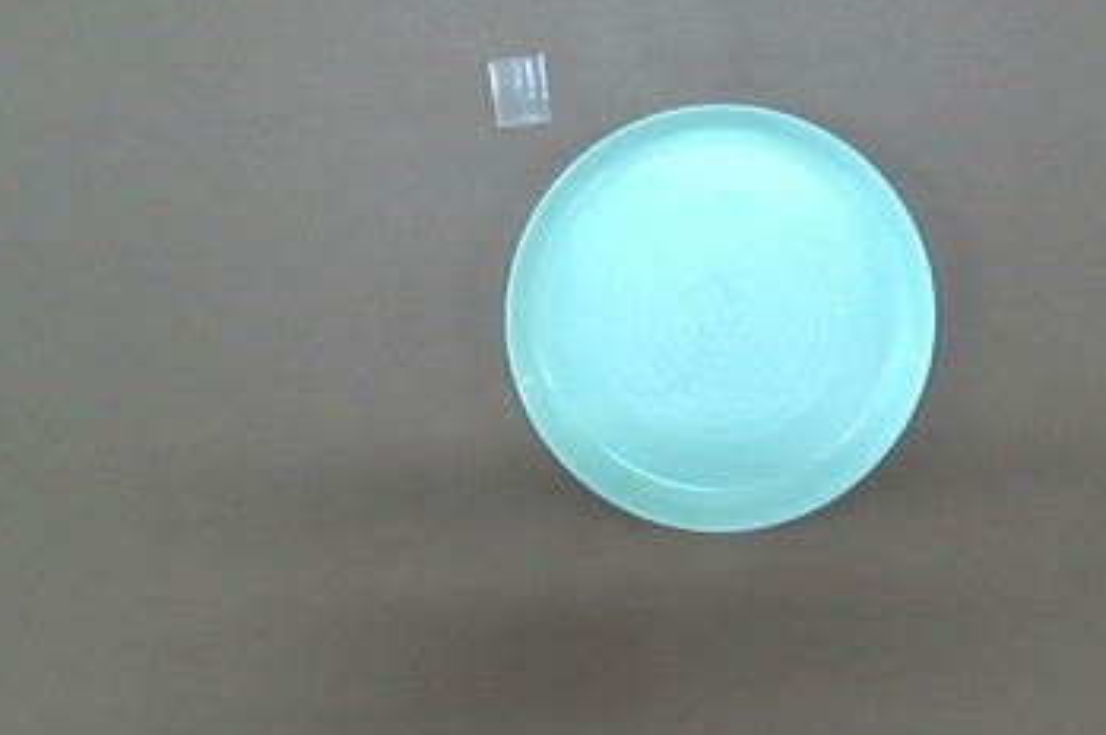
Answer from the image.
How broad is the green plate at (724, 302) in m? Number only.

0.185

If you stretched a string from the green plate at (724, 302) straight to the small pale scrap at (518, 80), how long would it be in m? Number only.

0.133

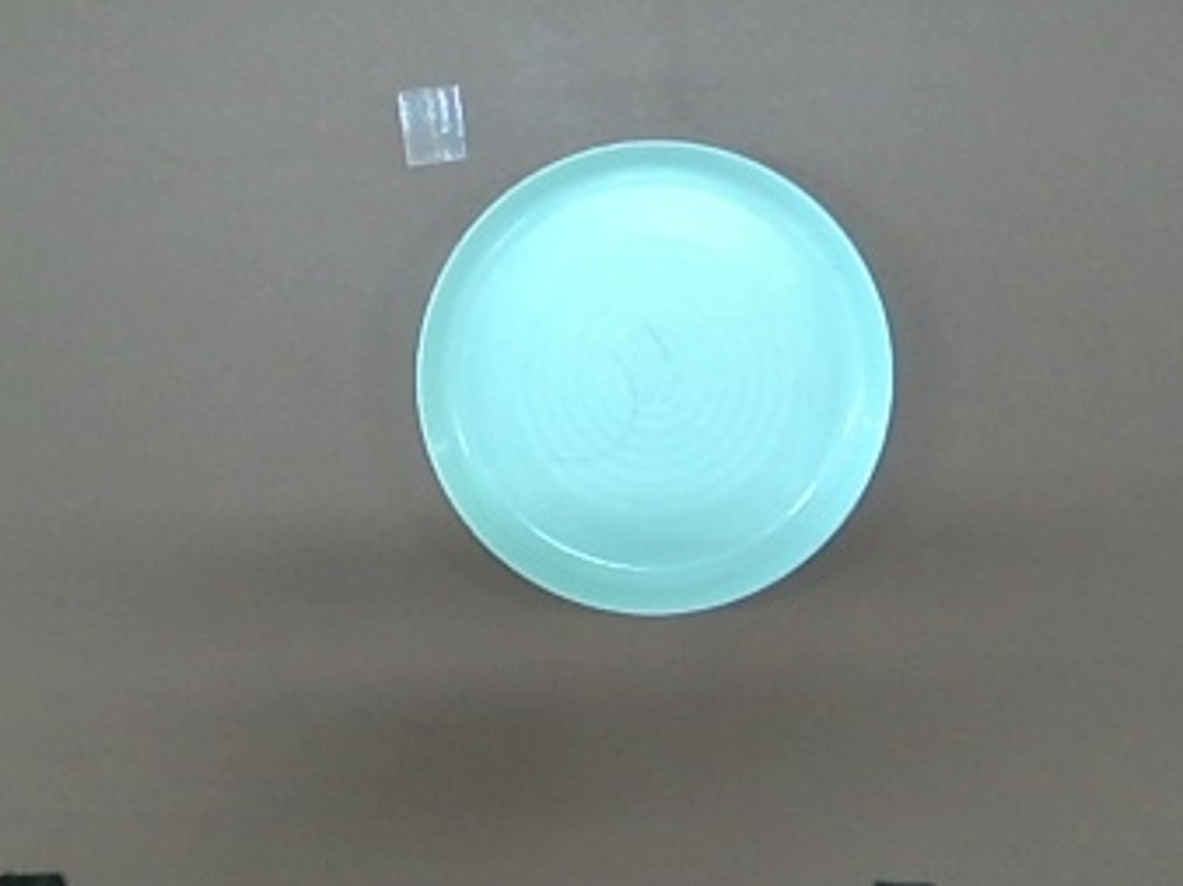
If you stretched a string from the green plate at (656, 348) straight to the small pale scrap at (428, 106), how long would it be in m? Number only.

0.131

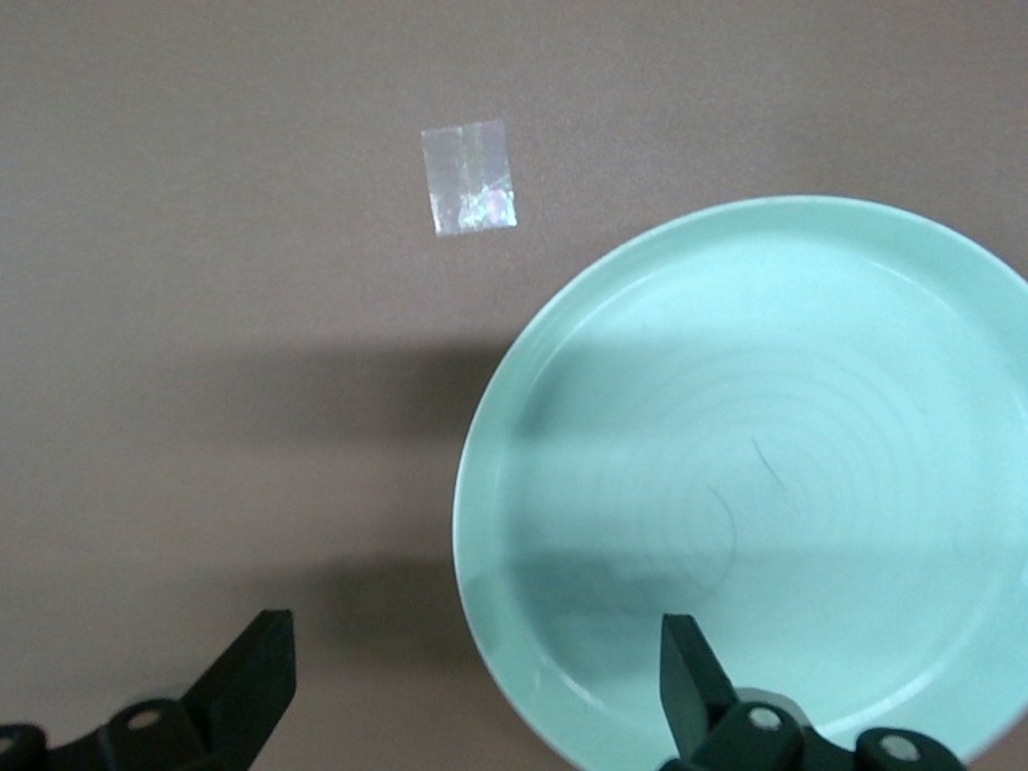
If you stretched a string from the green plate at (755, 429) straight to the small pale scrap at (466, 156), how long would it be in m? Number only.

0.116

